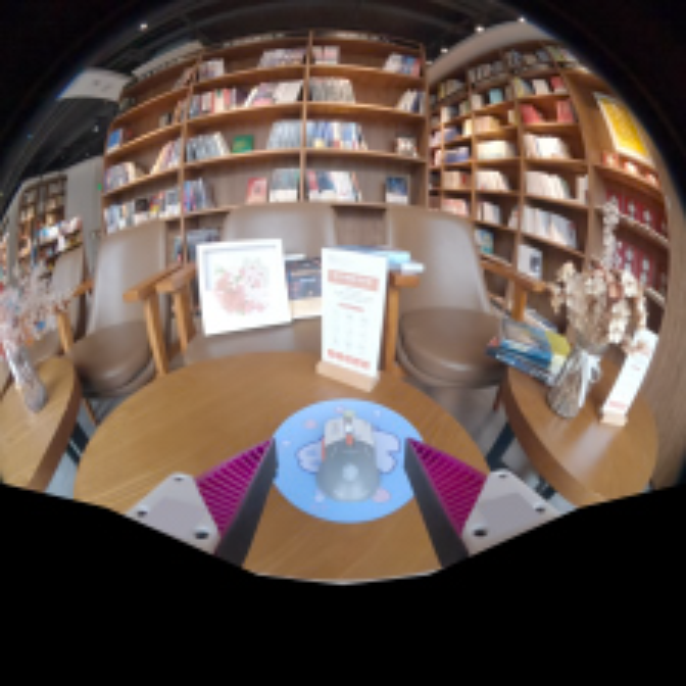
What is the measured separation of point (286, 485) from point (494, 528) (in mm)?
262

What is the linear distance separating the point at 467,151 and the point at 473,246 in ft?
7.811

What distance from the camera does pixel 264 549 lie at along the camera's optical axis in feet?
0.650

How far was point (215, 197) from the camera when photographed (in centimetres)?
167.5

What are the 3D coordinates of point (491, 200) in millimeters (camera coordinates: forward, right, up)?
(2361, 1670, 1590)

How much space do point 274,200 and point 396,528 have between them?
1.812 meters

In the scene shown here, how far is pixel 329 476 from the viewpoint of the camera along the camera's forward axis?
0.258 metres

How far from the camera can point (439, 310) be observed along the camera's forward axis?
102.1 centimetres

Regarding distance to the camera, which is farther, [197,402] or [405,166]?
[405,166]

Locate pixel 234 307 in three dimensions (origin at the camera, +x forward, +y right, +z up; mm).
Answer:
(779, -337, 105)

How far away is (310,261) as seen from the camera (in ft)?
2.986

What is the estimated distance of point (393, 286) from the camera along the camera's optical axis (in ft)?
2.466

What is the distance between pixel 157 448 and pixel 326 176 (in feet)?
5.788

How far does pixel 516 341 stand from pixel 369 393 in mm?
364

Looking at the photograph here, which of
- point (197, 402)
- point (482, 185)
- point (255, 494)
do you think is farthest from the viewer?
point (482, 185)

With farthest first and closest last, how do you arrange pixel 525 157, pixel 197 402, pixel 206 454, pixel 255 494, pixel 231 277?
pixel 525 157
pixel 231 277
pixel 197 402
pixel 206 454
pixel 255 494

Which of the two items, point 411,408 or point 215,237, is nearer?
point 411,408

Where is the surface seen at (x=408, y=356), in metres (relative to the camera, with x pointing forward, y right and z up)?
(0.804, 0.201, -0.046)

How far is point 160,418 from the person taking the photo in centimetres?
33.7

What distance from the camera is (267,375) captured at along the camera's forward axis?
45.7 centimetres

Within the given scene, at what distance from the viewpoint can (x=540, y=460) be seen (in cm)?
31.1

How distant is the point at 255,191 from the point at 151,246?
112.1cm

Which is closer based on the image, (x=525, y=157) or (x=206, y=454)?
(x=206, y=454)
